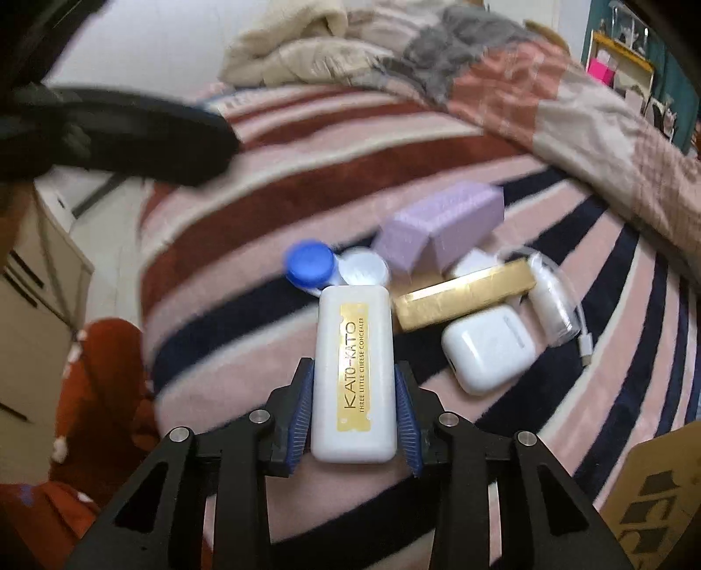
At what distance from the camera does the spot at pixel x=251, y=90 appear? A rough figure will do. 47 cm
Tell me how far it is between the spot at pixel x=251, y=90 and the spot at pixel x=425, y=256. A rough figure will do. 64 cm
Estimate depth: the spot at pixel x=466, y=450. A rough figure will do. 6 cm
